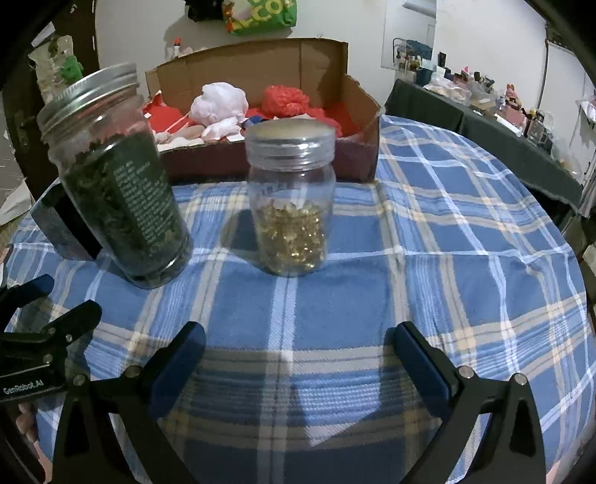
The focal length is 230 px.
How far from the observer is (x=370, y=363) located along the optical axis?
9.9 cm

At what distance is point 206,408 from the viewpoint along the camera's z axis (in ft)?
0.276

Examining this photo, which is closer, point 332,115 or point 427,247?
point 427,247

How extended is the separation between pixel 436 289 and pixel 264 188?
11.3 cm

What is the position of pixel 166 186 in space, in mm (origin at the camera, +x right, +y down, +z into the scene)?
(-73, -40, 106)

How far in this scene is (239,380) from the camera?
0.311 feet

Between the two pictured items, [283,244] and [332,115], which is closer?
[283,244]

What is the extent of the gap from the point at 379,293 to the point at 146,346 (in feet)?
0.448

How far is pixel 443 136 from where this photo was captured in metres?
0.300

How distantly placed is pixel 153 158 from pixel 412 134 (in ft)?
1.050

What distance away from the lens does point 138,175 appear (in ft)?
0.268

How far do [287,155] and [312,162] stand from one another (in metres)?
0.011

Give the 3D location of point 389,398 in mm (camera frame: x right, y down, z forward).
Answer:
(43, 66, 87)

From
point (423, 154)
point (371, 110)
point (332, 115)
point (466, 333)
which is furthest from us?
point (332, 115)

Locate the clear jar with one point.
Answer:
[291, 201]

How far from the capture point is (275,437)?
7.7 cm

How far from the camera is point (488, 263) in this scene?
0.123 meters

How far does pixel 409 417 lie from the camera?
79 millimetres
